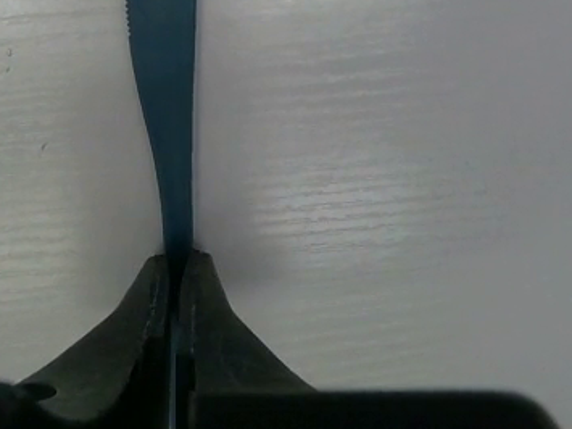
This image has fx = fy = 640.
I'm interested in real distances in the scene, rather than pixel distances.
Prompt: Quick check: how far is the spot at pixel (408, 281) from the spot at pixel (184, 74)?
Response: Estimated: 7.4 centimetres.

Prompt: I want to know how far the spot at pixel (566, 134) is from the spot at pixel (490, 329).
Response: About 5.2 centimetres.

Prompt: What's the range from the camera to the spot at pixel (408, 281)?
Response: Its depth is about 16.0 centimetres.

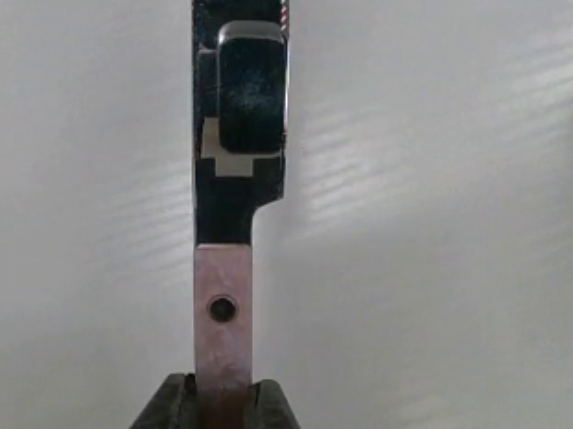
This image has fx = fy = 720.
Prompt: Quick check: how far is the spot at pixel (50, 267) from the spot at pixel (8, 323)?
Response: Estimated: 2.1 centimetres.

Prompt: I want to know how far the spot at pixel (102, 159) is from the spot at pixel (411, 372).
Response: About 10.3 centimetres.

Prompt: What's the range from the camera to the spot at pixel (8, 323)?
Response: Its depth is about 20.0 centimetres.

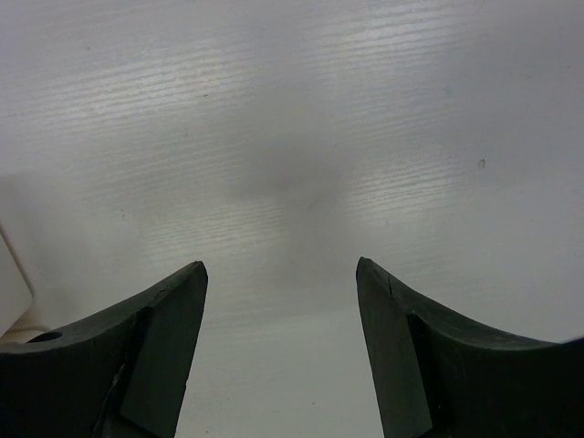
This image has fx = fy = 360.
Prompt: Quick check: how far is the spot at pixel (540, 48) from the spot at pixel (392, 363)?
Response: Estimated: 18.2 centimetres.

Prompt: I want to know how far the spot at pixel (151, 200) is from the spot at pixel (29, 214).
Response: About 7.7 centimetres.

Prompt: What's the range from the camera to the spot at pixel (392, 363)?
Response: Its depth is about 9.7 centimetres.

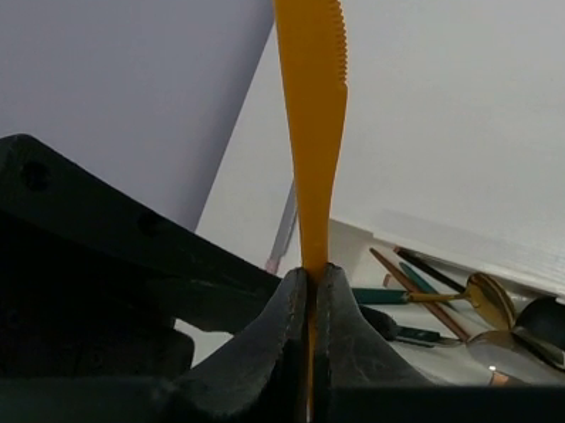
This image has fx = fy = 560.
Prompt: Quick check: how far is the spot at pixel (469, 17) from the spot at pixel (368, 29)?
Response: Estimated: 12.2 centimetres.

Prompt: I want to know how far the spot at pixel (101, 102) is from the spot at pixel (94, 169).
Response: About 7.5 centimetres.

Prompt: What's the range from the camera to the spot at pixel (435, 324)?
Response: Its depth is about 41.0 centimetres.

